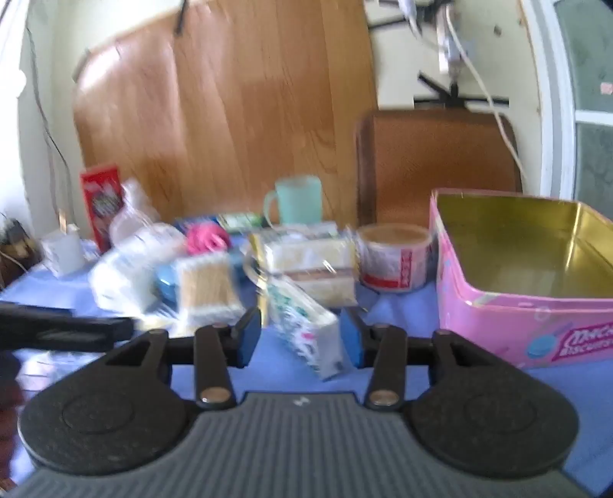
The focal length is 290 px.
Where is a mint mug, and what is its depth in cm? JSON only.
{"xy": [297, 194], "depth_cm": 47.8}
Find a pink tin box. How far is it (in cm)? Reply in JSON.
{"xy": [524, 272], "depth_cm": 28.2}
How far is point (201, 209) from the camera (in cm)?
62.1
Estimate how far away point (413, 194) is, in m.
0.508
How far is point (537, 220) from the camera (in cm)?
35.9
